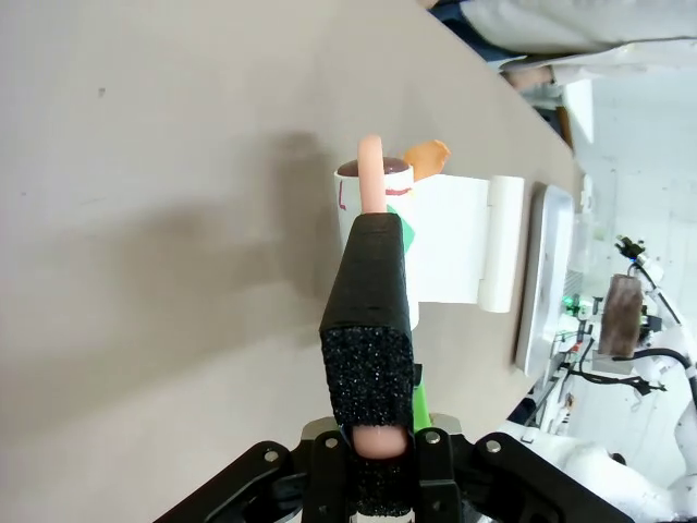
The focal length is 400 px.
Query: depth of the spot at pixel (640, 178)
(A) 467.8 centimetres
(B) 272.7 centimetres
Result: (B)
Query: From this vantage point, how far off is the spot at pixel (622, 389)?
(A) 133.4 centimetres
(B) 292.7 centimetres
Result: (B)
Query: How far from the camera would you say the spot at pixel (129, 102) is?
(A) 6.9 centimetres
(B) 3.2 centimetres
(C) 15.0 centimetres
Result: (C)
Query: Kindly provide the distance between the spot at pixel (442, 99) and the spot at pixel (136, 142).
(A) 60.5 centimetres
(B) 28.9 centimetres
Result: (B)
Query: How much is the distance from the spot at pixel (339, 258) to the spot at pixel (375, 428)?
(A) 30.5 centimetres
(B) 6.8 centimetres
(C) 18.5 centimetres
(D) 11.2 centimetres
Result: (C)
Query: Estimate the camera's range to the spot at pixel (375, 428).
(A) 9.6 centimetres
(B) 18.8 centimetres
Result: (A)
